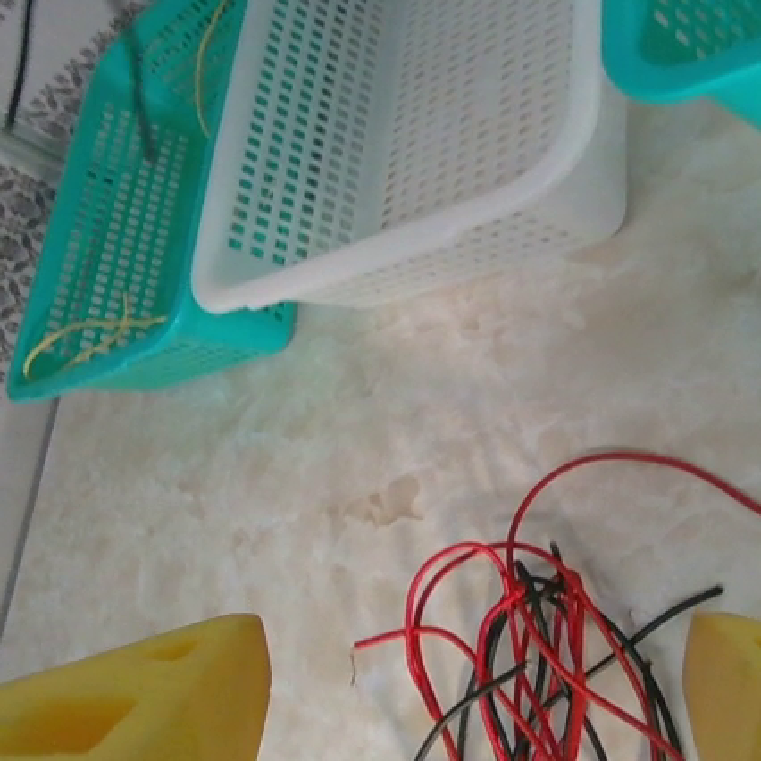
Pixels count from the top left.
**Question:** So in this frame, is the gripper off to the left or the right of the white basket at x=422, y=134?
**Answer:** right

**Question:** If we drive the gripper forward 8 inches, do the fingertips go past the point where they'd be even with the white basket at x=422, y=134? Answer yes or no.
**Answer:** no

